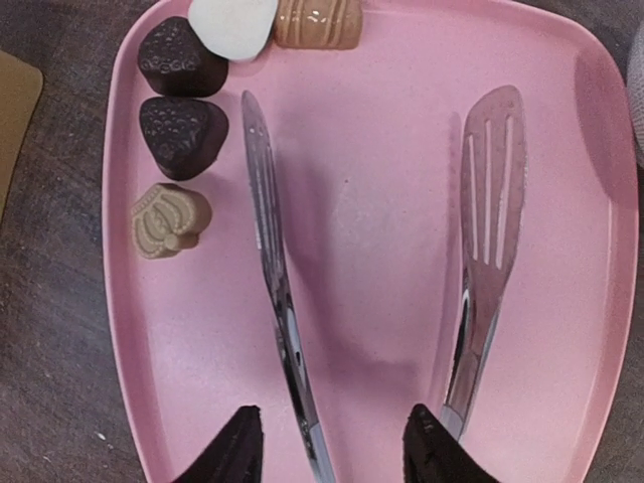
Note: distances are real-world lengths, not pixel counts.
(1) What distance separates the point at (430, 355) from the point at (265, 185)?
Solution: 8.7 centimeters
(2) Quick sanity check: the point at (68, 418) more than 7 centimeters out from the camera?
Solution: yes
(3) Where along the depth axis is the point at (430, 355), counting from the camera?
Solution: 12.2 centimeters
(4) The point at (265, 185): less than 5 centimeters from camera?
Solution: no
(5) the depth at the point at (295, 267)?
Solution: 11.8 centimeters
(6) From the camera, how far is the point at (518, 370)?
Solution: 12.4 centimeters
